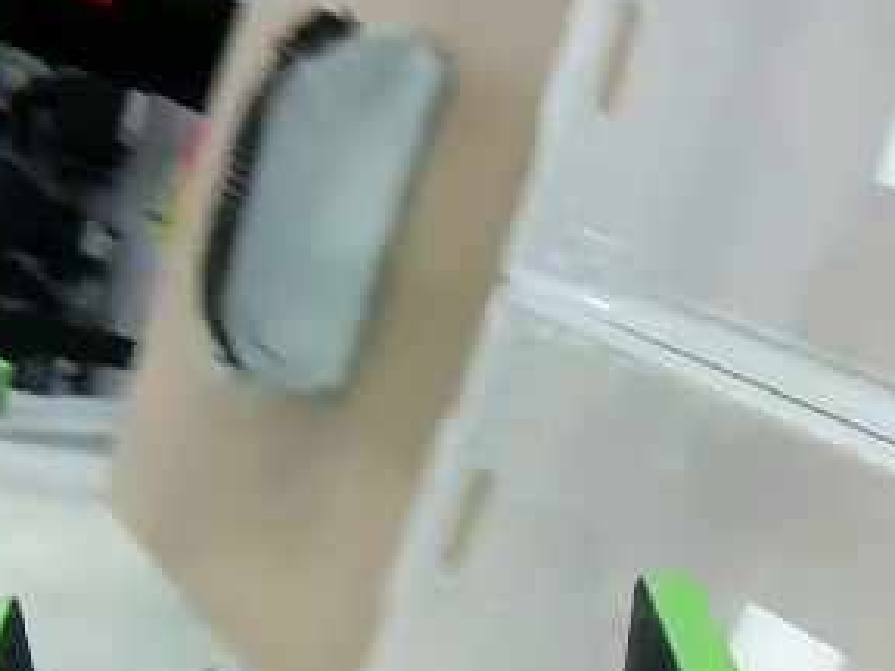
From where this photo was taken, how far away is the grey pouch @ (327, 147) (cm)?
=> 63.6
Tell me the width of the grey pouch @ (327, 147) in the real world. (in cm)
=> 10.4
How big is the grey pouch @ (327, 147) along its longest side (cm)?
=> 20.5
